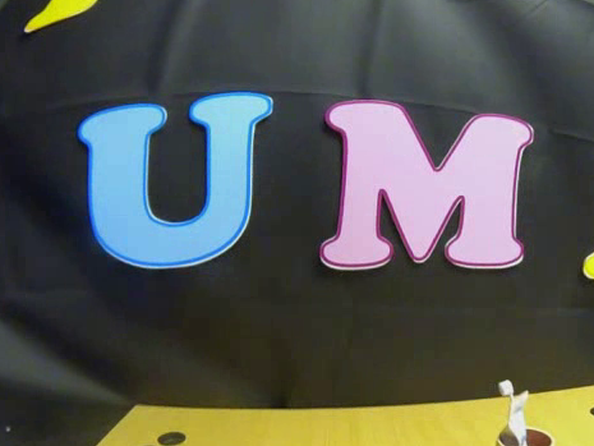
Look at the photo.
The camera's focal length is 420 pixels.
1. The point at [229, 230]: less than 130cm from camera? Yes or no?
Yes.
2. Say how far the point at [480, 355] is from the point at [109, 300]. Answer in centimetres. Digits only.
69.4
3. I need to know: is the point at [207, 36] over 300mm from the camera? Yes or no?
Yes.
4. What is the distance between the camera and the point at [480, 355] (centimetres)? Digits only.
66.2
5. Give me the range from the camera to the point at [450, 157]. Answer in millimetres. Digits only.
627
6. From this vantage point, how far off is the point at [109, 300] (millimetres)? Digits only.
668
